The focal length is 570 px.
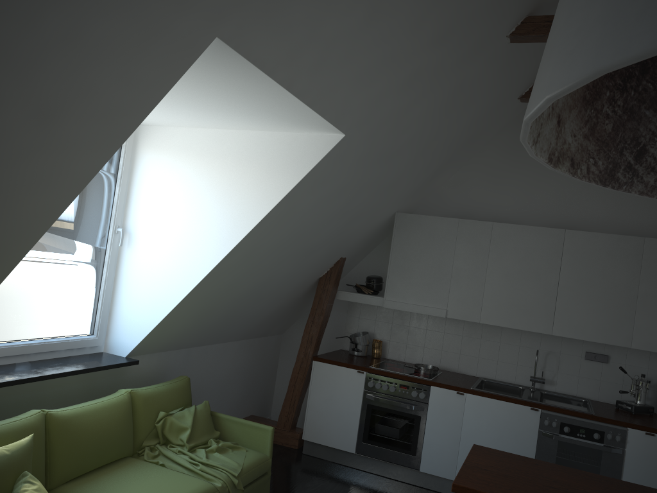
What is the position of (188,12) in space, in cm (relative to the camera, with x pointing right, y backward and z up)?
(-48, -197, 81)

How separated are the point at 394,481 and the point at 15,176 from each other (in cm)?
407

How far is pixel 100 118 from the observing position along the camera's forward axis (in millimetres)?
2091

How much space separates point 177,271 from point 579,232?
130 inches

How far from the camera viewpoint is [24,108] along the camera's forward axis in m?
1.85

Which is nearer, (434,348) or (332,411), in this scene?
(332,411)

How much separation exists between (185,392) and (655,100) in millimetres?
3827

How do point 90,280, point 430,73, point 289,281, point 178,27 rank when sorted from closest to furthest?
point 178,27 < point 430,73 < point 289,281 < point 90,280

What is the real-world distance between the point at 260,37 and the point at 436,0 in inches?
44.8

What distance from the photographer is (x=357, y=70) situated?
9.79 feet

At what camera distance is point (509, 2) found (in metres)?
3.50

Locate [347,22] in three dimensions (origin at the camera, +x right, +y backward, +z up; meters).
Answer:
(0.09, -2.60, 1.02)

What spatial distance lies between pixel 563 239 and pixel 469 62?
1875 millimetres

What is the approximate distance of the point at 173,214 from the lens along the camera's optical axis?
3899 millimetres

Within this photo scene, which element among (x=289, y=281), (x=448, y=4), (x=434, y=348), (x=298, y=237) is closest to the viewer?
(x=448, y=4)

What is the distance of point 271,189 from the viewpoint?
3.63 metres

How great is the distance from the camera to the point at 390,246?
587 centimetres

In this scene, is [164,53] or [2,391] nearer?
[164,53]

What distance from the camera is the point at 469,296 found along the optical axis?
509 centimetres

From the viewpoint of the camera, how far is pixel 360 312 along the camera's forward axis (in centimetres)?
593

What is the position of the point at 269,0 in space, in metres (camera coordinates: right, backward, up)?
(-0.23, -2.18, 0.94)

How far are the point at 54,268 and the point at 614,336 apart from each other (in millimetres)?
23200

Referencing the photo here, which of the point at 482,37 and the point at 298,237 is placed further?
the point at 298,237
